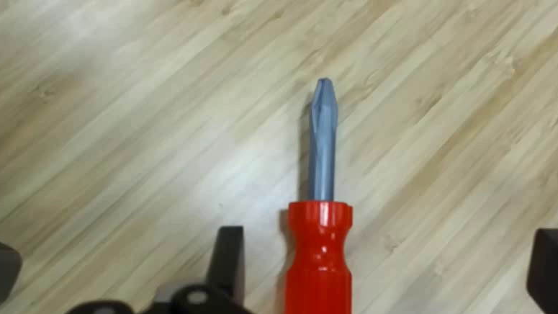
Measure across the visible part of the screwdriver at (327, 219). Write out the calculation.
Physical size ≈ 2.4 cm
Edge pixels: (288, 219), (352, 219)
Size in the image = 352 - 288 = 64 px
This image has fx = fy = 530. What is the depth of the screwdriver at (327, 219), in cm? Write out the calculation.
Depth = focal length * physical size / size in the image = 530 * 2.4 / 64 = 19.9 cm
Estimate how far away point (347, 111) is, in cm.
22.1
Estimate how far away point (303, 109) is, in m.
0.218
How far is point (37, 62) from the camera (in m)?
0.200
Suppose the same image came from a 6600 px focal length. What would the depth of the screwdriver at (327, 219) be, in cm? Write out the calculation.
Depth = focal length * physical size / size in the image = 6600 * 2.4 / 64 = 247.5 cm
